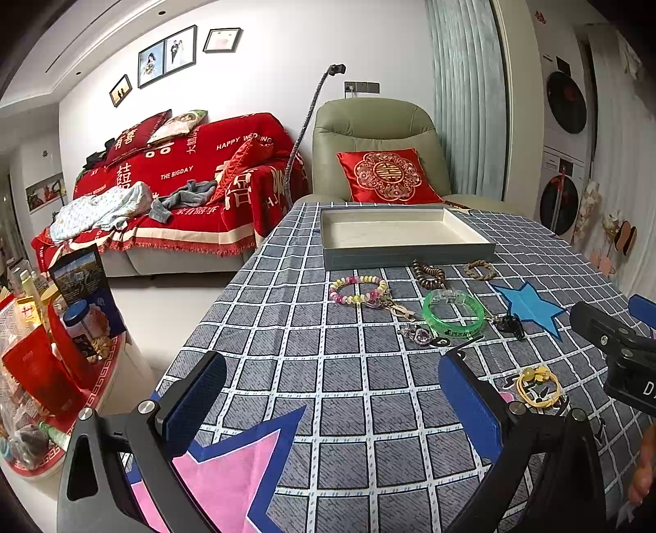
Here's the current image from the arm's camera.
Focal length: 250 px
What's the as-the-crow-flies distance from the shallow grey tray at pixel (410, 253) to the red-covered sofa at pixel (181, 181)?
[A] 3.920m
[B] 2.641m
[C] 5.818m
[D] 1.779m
D
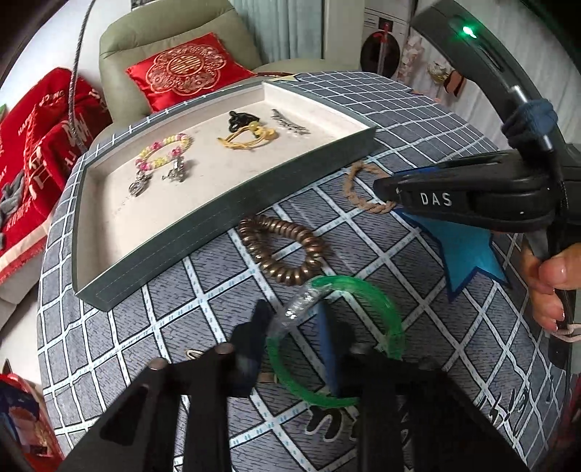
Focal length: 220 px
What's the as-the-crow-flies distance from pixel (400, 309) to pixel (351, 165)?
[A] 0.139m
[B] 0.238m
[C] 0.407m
A
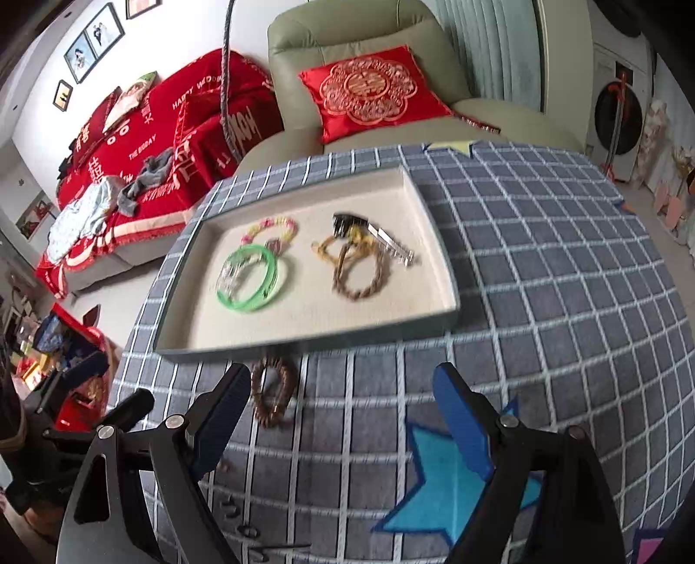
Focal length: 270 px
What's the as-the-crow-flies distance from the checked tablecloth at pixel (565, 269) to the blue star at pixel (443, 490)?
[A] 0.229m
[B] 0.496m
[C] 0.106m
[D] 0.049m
A
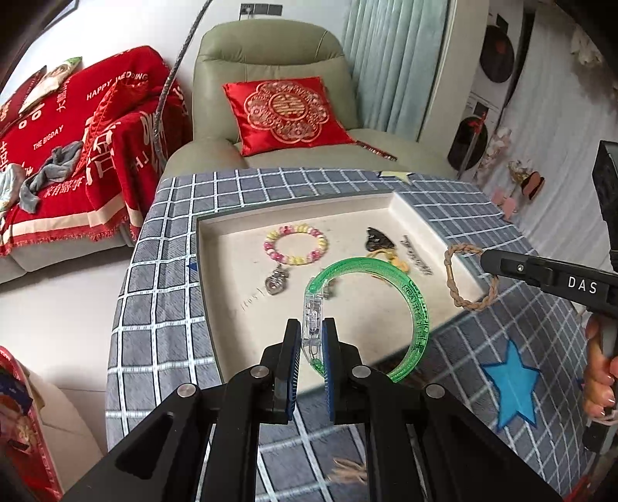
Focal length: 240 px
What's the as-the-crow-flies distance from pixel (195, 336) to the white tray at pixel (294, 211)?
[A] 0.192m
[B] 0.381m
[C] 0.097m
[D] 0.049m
A
